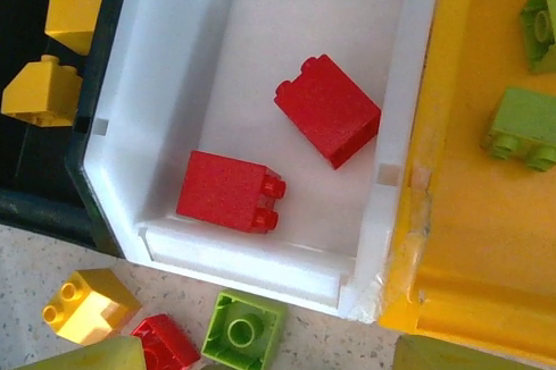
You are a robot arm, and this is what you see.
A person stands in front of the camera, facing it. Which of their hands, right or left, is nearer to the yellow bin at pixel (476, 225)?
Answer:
Left
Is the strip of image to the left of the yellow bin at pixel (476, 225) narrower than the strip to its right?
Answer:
No
